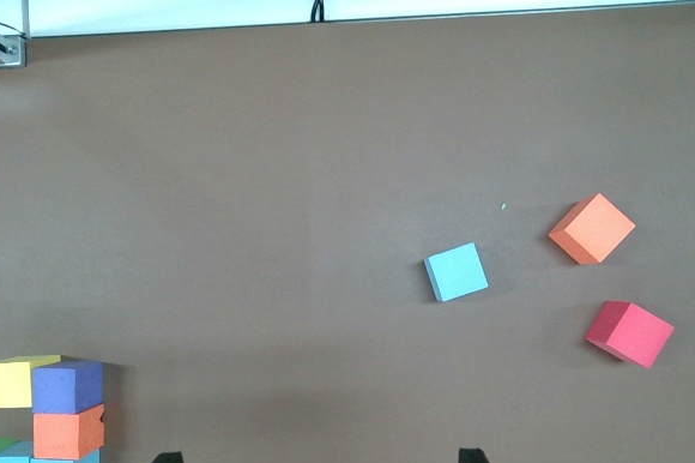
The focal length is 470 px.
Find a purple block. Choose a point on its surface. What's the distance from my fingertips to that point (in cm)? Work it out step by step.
Where the fingertips would meet: pixel (322, 458), depth: about 16.4 cm
Purple block: pixel (66, 386), depth: about 59.7 cm
Forward = object depth - fingertip depth = 59.7 - 16.4 = 43.3 cm
Right of the fingertips: about -36.1 cm
Down from the fingertips: about 6.6 cm
Distance = sqrt(forward^2 + right^2 + down^2) = sqrt(43.3^2 + (-36.1)^2 + 6.6^2) = 56.8 cm
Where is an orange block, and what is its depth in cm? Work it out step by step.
Pixel: (593, 228)
Edges: (569, 255), (614, 205)
Apparent size = sqrt((614 - 569)^2 + (255 - 205)^2) = 67 px
Physical size: about 7.9 cm
Distance = focal length * physical size / apparent size = 470 * 7.9 / 67 = 55.4 cm
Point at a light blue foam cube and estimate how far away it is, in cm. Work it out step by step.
Pixel: (454, 270)
Edges: (430, 281), (480, 264)
Apparent size = sqrt((480 - 430)^2 + (281 - 264)^2) = 53 px
Physical size: about 6.4 cm
Distance = focal length * physical size / apparent size = 470 * 6.4 / 53 = 56.8 cm
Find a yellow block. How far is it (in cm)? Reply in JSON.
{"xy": [7, 377], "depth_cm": 60.5}
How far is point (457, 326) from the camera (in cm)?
63.0
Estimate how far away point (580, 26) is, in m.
0.614
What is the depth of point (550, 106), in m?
0.618
